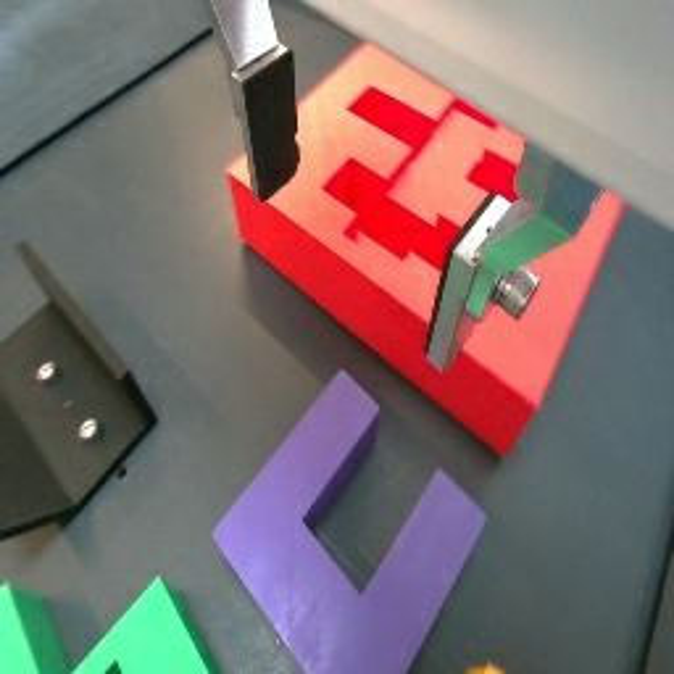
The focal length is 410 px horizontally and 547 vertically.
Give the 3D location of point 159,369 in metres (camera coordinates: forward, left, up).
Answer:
(0.282, 0.117, -0.017)

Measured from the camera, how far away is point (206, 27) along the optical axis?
477 mm

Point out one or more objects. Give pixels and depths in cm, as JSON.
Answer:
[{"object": "board", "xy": [422, 225], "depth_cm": 28.5}]

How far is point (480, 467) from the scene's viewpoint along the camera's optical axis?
0.822 feet

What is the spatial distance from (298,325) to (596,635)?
0.721 ft

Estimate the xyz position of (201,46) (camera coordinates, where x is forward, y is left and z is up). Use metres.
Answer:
(0.470, 0.148, 0.252)

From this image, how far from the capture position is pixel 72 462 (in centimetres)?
24.7

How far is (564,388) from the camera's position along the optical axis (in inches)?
10.77

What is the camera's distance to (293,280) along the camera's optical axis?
31.0 centimetres

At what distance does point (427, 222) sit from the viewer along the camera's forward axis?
281 millimetres

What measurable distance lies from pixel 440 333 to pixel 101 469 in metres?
0.22

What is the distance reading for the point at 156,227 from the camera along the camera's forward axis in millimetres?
343

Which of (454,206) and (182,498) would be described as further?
(454,206)

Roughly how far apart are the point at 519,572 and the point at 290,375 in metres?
0.16

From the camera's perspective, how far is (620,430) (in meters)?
0.26

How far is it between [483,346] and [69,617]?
0.25m

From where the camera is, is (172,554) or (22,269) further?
(22,269)

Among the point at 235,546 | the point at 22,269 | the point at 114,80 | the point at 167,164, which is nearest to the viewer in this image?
the point at 235,546
